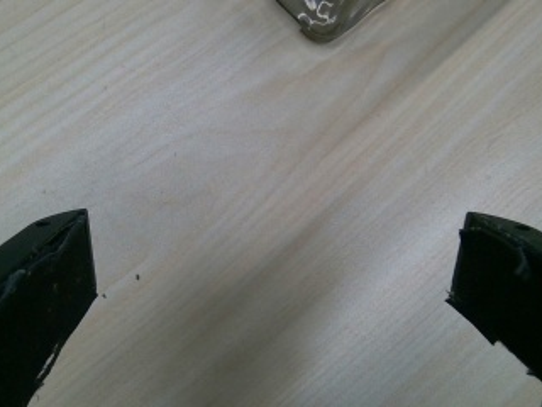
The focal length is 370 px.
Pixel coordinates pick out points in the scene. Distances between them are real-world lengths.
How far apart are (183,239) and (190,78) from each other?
0.213 ft

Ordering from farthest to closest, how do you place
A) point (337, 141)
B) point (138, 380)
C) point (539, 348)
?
point (337, 141), point (138, 380), point (539, 348)

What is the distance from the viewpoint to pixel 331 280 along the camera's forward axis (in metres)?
0.14

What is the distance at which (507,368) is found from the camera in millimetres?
140

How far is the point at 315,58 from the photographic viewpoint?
0.502 feet

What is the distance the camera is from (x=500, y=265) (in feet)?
0.22

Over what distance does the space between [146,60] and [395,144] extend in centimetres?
10.6

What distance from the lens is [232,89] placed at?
5.79 inches

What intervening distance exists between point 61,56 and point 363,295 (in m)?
0.15

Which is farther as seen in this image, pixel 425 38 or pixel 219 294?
pixel 425 38

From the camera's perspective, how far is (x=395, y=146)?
15.0 cm

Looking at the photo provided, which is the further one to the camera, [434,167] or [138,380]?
[434,167]

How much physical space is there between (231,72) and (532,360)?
130 mm

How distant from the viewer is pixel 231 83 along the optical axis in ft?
0.48

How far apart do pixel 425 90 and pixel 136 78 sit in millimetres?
118

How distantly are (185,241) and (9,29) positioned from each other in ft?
0.38

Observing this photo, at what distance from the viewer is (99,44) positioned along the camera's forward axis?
0.14m

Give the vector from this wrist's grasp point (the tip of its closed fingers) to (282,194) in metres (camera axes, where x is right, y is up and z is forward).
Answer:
(0.004, 0.011, 0.028)

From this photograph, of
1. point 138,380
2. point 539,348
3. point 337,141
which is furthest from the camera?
point 337,141

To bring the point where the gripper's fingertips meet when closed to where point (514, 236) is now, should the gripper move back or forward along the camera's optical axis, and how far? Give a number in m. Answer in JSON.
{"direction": "back", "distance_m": 0.048}

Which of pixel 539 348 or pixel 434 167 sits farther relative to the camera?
pixel 434 167

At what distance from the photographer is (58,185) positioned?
133 mm

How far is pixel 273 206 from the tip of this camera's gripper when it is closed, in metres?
0.03

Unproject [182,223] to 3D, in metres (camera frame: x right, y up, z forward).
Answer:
(-0.034, -0.007, 0.136)

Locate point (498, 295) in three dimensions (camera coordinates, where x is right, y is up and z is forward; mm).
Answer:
(41, -17, 70)

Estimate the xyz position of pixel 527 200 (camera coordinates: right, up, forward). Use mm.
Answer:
(100, 1, 152)

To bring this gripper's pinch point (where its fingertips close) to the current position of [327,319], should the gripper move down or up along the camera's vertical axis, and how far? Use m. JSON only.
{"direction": "down", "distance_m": 0.035}
